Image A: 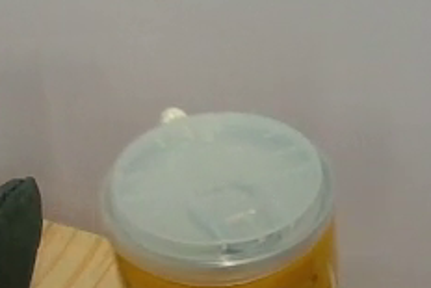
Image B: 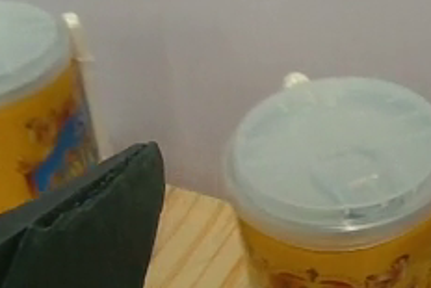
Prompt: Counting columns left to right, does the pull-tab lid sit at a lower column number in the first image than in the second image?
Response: Yes.

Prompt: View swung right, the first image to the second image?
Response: No.

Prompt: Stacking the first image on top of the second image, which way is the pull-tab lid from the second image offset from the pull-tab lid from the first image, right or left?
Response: Right.

